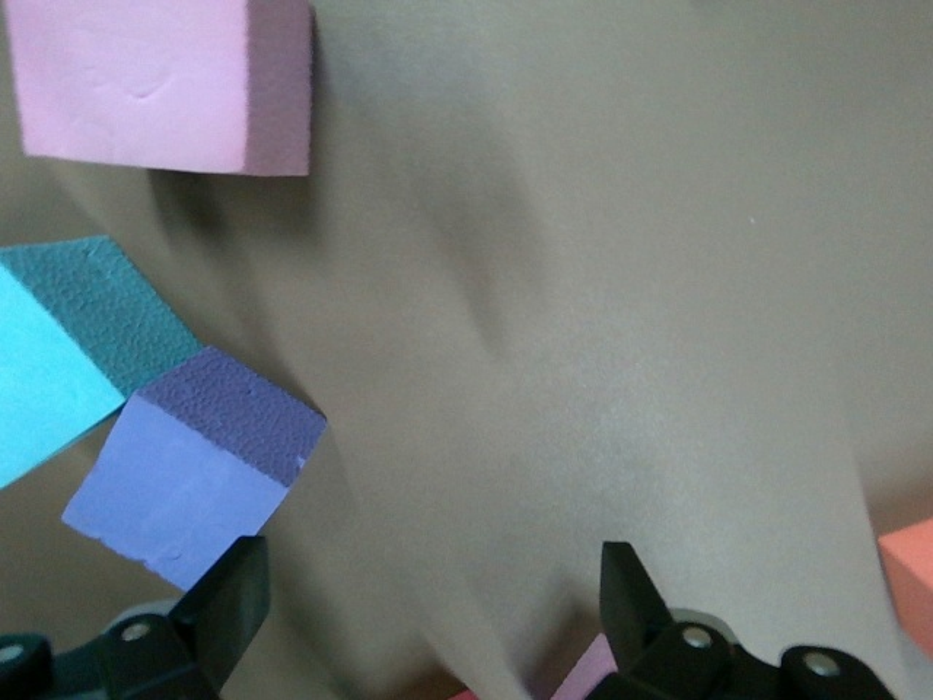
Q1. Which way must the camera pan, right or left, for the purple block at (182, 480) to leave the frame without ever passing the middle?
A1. right

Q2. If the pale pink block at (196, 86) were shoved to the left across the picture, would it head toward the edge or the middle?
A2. the edge

